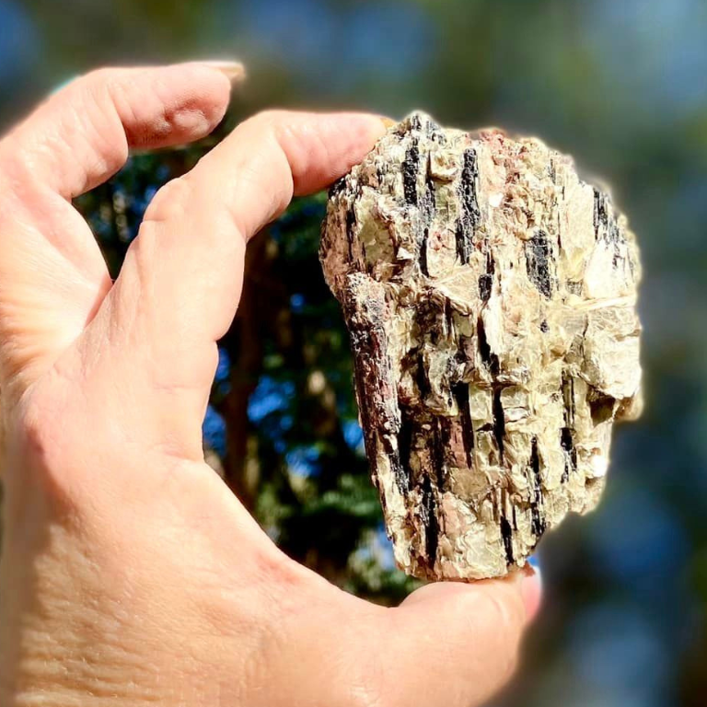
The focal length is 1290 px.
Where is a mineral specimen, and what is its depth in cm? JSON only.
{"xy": [483, 340], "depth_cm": 21.6}
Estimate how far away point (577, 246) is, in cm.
22.8
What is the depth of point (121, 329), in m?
0.191
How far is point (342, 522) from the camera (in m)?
0.257
